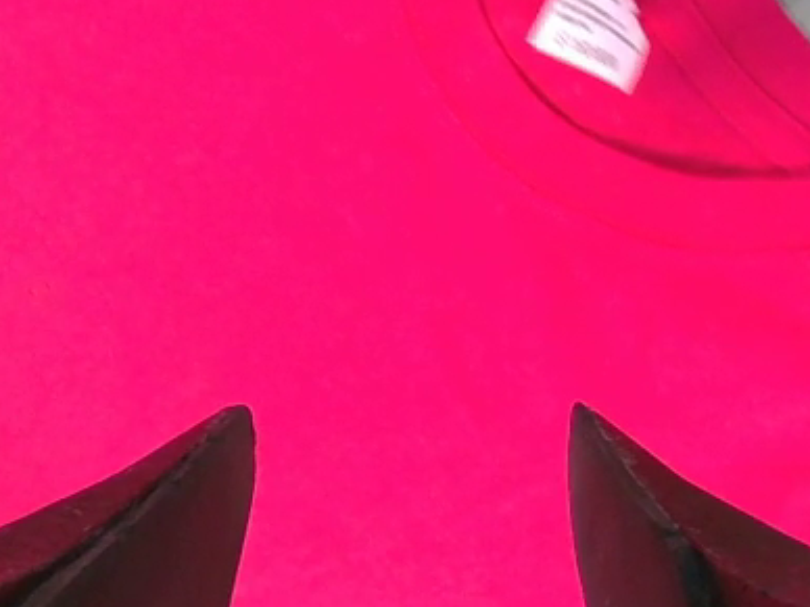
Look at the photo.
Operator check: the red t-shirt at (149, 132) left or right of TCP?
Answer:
Left!
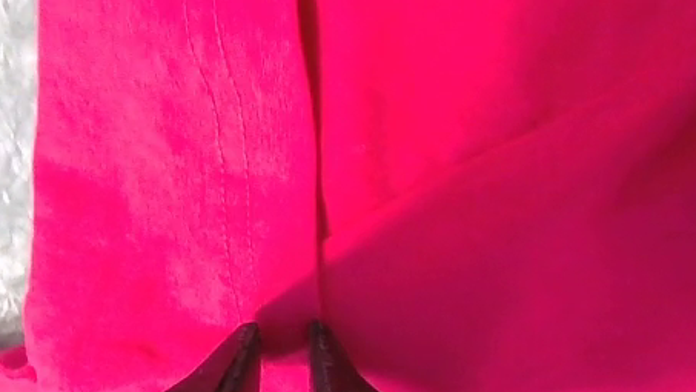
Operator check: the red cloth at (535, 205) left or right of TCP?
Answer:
Right!
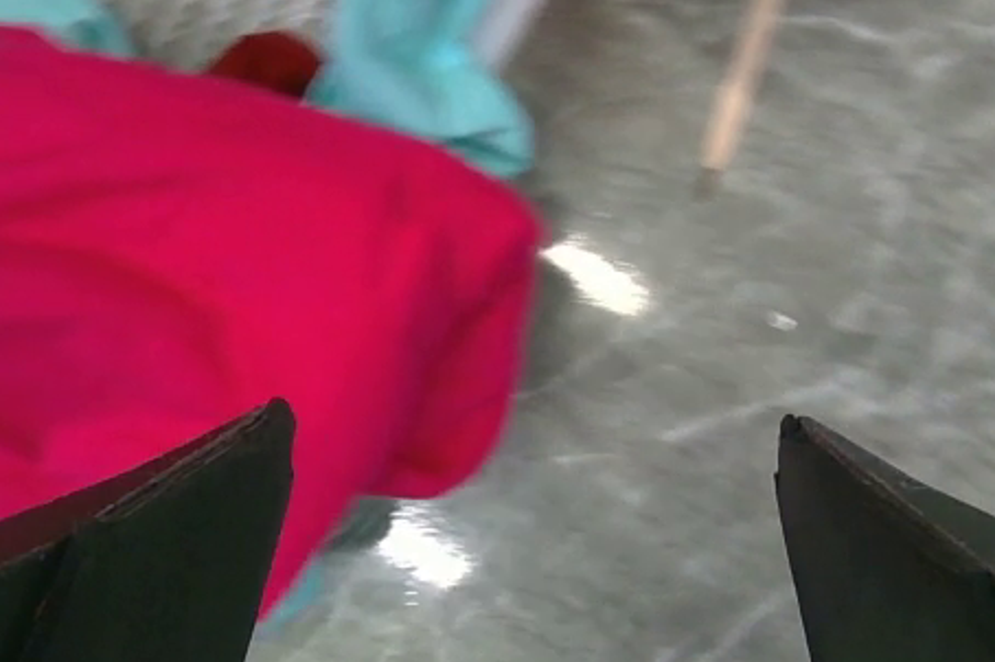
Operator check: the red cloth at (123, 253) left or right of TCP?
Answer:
Left!
